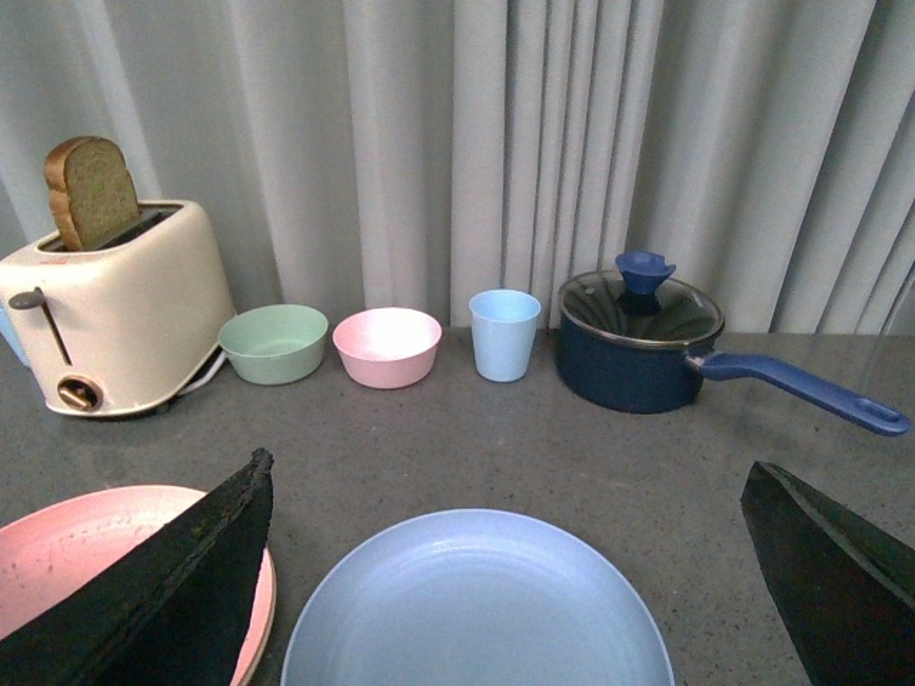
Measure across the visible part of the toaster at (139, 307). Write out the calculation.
Actual size: about 21.0 cm
Endpoints: (22, 348), (225, 278)
Size in the image = sqrt((225 - 22)^2 + (348 - 278)^2) = 215 px
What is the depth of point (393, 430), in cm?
54.5
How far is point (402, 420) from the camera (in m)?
0.558
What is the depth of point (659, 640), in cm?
33.1
